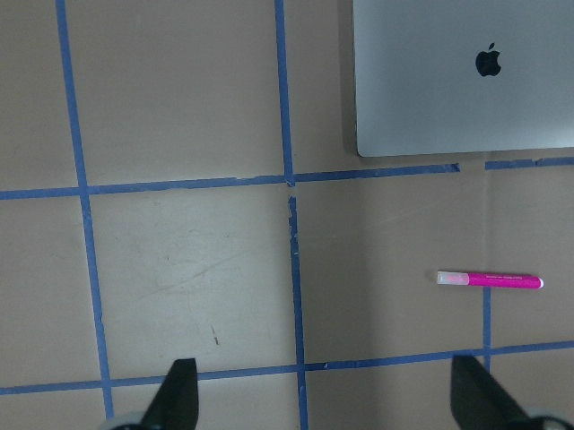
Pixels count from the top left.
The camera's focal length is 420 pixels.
Input: How distant is the surface at (39, 42) from the pen near (491, 280), in centimeters? Number only.
Output: 59.8
Input: What depth would a depth sensor at the camera report for the surface at (198, 84), in centimeters? Number only.
Output: 47.6
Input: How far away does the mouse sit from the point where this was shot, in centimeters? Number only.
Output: Not in view
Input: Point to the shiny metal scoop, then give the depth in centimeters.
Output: Not visible
Input: depth from camera for the surface at (469, 32)
In centimeters, please. Number only.
Output: 47.6
